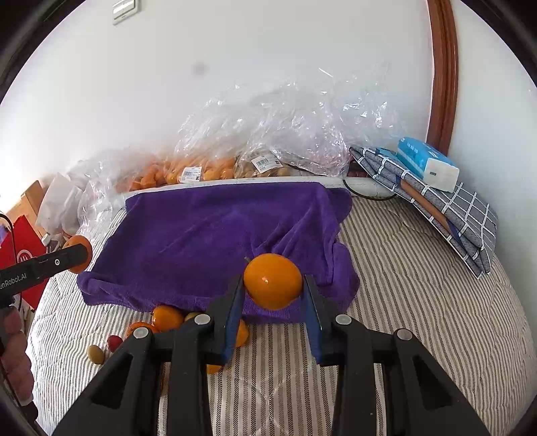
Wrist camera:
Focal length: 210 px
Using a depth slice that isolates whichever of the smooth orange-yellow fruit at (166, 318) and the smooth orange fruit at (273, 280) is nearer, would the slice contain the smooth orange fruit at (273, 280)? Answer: yes
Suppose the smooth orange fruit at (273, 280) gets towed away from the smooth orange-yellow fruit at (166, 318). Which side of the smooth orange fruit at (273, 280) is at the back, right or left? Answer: left
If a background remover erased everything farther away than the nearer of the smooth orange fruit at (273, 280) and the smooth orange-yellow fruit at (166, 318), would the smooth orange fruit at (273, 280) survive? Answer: yes
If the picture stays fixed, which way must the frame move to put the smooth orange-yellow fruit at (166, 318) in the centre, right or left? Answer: left
